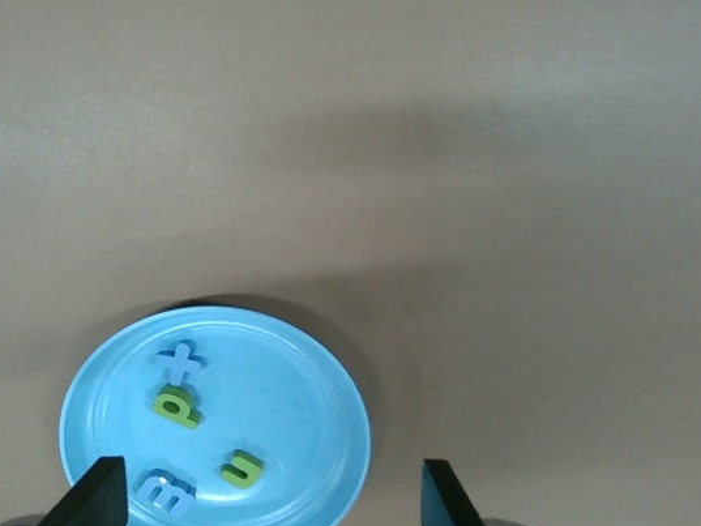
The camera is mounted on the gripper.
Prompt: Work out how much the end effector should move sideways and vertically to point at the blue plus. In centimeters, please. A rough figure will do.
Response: left 7cm, then up 1cm

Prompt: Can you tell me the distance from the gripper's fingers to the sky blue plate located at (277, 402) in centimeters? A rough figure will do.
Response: ~18cm

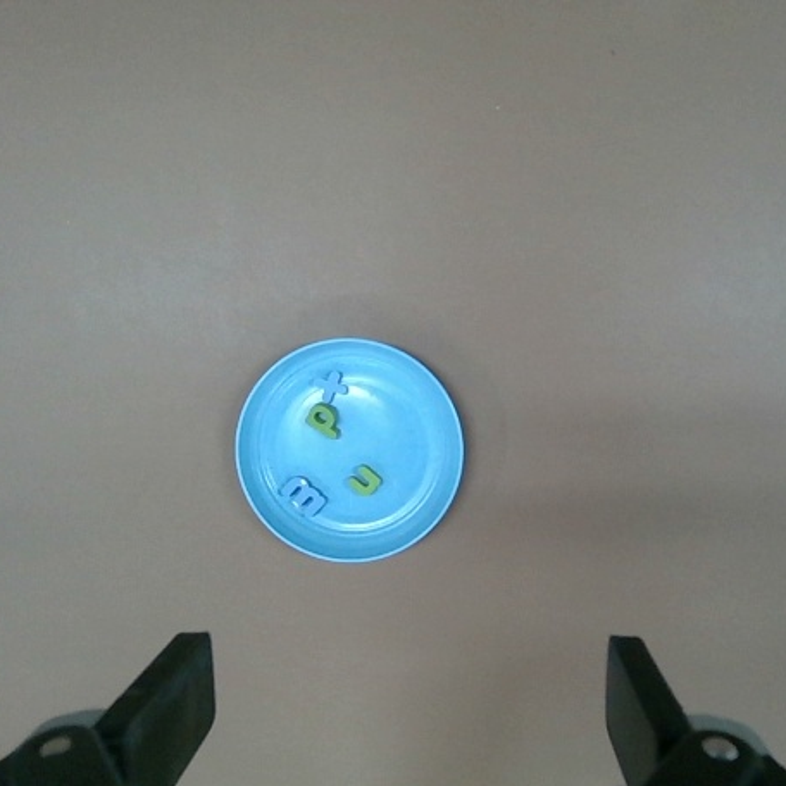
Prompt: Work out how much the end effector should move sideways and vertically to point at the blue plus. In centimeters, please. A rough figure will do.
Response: left 10cm, then up 5cm

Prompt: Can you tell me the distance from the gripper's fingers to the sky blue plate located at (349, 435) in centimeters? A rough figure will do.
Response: ~45cm

